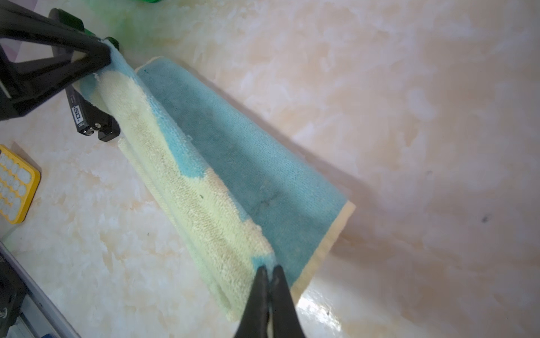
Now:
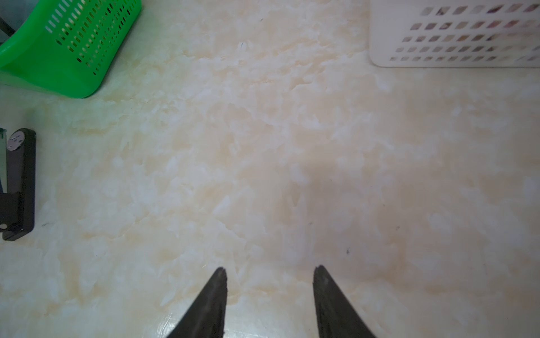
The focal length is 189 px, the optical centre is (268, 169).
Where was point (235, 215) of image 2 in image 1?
[319, 146]
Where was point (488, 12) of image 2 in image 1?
out of view
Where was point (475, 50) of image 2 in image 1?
out of view
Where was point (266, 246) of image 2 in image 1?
[356, 190]
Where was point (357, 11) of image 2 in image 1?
out of view
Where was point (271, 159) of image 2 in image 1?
[379, 80]
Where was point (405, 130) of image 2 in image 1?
out of view
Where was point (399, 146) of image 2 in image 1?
out of view
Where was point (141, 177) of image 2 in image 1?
[213, 92]
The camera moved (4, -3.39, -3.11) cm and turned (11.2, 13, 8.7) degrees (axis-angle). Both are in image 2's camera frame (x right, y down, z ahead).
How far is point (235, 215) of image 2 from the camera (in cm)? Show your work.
Same point in image 1: (319, 146)
Lens distortion: small
With the camera's turn undone = (319, 146) rotated by (-11.2, -13, -8.7) degrees = (274, 179)
Shift in x = 274 - 235 = 39 px
Pixels from centre = 274 - 268 = 6 px
Depth = (focal length * move right - pixels from centre * move ahead) / shift = (189 * 4 - 6 * (-3.11)) / 39 = (756 - (-18.66)) / 39 = 774.66 / 39 = 19.9 cm
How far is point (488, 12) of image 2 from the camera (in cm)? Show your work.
Same point in image 1: out of view, so can't triangulate
Depth ~ 13.6 cm
